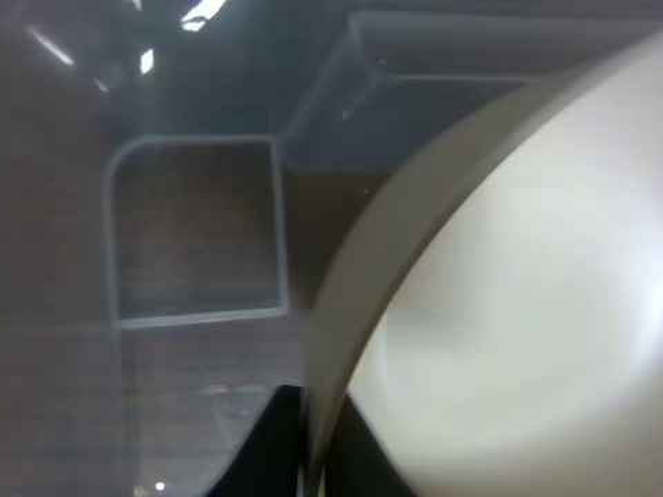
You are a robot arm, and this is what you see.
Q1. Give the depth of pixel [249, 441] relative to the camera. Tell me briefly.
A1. Estimated at 0.069m.

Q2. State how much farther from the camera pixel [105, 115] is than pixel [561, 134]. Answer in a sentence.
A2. Depth difference is 0.045m.

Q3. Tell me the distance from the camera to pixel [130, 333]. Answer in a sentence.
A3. I'd say 0.176m.

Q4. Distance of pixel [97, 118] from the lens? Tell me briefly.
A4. Somewhere near 0.175m.

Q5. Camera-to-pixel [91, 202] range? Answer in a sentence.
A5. Its depth is about 0.174m.

